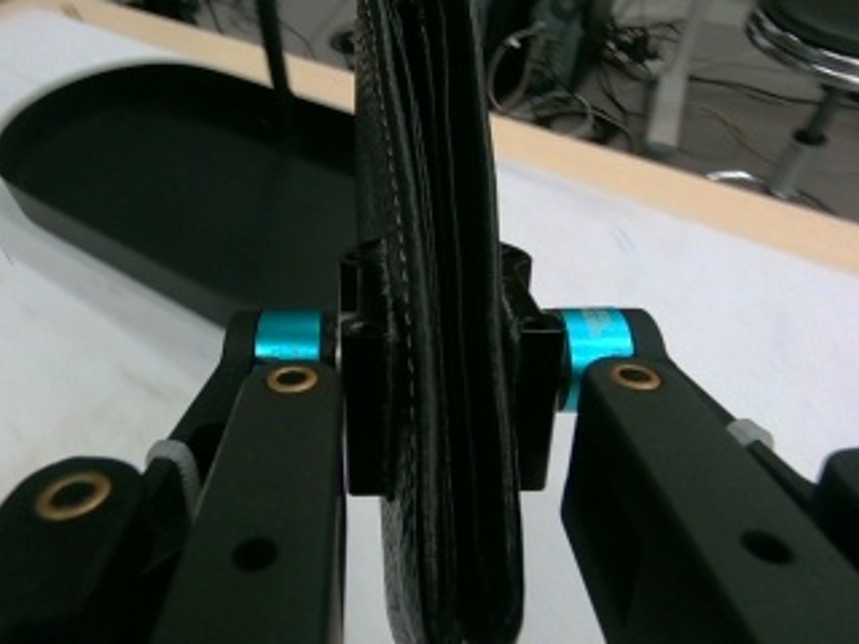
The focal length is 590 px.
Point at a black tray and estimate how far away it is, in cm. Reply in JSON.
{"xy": [151, 162], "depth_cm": 37.4}
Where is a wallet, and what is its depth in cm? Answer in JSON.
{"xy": [425, 167], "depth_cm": 8.3}
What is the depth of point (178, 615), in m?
0.045
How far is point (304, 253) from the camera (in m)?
0.309
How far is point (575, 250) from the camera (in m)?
0.313
